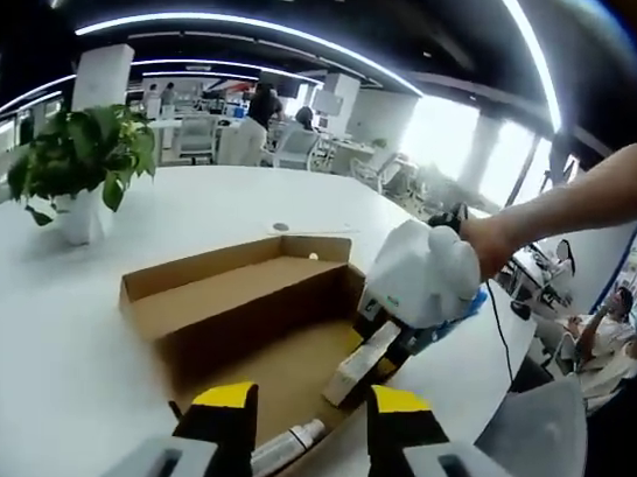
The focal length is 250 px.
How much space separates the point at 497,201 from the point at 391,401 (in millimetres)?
4223

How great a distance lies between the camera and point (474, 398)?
280mm

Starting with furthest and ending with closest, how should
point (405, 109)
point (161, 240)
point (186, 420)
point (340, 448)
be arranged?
point (405, 109)
point (161, 240)
point (340, 448)
point (186, 420)

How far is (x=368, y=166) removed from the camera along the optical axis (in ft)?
10.069

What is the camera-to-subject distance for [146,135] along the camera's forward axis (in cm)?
40.1

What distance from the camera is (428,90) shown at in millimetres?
3953

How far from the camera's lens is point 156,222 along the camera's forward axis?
19.06 inches

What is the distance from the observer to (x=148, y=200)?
1.855ft

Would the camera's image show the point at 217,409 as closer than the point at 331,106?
Yes

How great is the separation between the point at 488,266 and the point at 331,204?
69.0 centimetres

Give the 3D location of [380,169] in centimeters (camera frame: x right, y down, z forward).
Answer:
(76.2, -86.1, 288.4)

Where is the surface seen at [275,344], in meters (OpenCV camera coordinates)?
(-0.056, 0.139, 0.299)

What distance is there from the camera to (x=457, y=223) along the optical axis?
20.0 cm

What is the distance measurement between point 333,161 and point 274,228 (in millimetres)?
3811

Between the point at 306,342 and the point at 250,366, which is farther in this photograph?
the point at 306,342

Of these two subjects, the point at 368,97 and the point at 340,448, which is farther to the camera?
the point at 368,97

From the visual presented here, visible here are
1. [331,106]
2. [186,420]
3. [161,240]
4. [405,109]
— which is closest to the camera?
[186,420]

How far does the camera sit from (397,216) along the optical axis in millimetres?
959

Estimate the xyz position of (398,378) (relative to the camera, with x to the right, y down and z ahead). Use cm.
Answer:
(11.8, 19.8, 29.9)

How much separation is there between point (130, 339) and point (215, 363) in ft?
0.422

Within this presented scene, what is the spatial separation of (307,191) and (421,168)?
3.673 metres

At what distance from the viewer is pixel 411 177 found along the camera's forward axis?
153.83 inches

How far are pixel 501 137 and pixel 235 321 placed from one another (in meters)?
4.510
